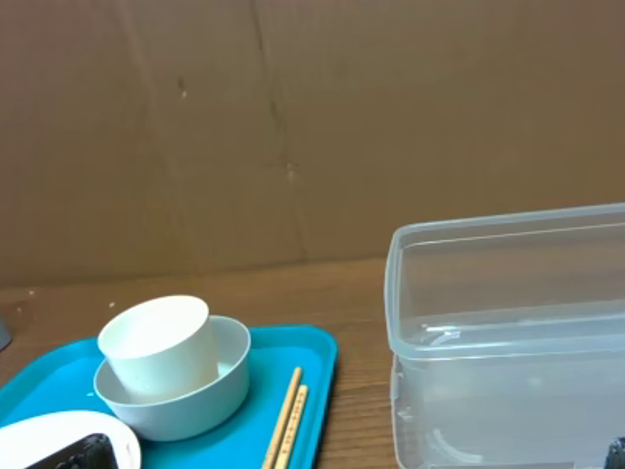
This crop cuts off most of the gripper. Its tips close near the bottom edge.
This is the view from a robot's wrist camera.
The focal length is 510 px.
how far left or right do the fingers have to go to be in line with the small white bowl at (180, 418)
In mm, please.
=> left by 129
Let me know the depth of the small white bowl at (180, 418). In mm, please. Just the number.
=> 362
I need to line up with the cup at (155, 340). How far sideways? In mm, please.
=> left by 147
Please estimate how far the cup at (155, 340) lies ahead of the gripper tips along its pointing axis. In mm, please. Just the number.
=> 240
